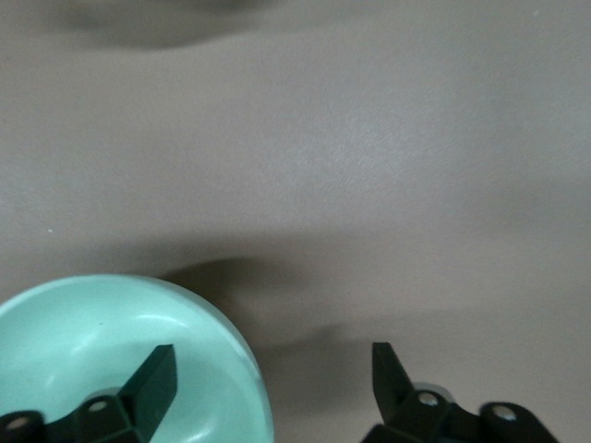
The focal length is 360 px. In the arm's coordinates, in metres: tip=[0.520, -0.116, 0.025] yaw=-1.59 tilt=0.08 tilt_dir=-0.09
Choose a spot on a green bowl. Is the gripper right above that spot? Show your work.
Green bowl: at (77, 334)
Going straight down, the gripper lands at: (276, 331)
Gap right in the image ≈ -0.099 m
Gap up in the image ≈ 0.005 m
Image right, in the arm's axes = (cos(yaw), sin(yaw)) = (cos(-1.59), sin(-1.59)) = (-0.019, -1.000)
Image up, in the arm's axes = (-sin(yaw), cos(yaw)) = (1.000, -0.019)
Move = gap right · image right + gap up · image up = -0.099 · (-0.019, -1.000) + 0.005 · (1.000, -0.019) = (0.007, 0.099) m
New position = tip + move = (0.520, -0.116) + (0.007, 0.099) = (0.527, -0.017) m
Length of the move = √(0.007² + 0.099²) = 0.099 m
Lined up (within 0.02 m)? 0.099 ≥ 0.02, so no
